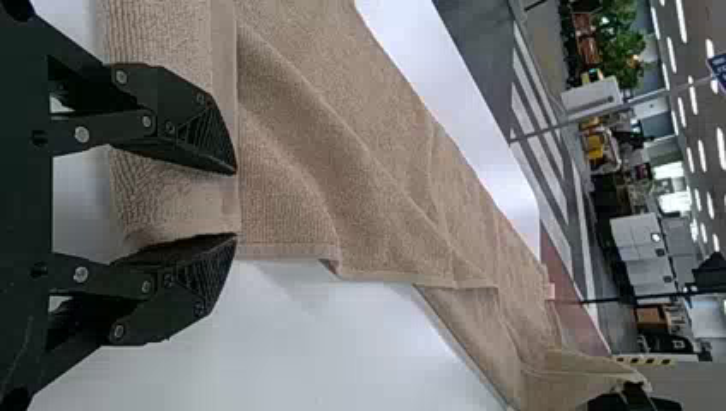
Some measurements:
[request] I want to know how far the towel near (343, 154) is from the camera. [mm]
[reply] The depth is 275mm.
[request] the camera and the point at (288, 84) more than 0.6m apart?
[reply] no
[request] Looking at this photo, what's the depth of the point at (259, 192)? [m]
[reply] Depth: 0.239m.
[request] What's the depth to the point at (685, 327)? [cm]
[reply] 830.2cm or so.
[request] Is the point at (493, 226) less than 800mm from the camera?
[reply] yes
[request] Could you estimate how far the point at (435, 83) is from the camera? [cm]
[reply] It's about 50.0cm away.
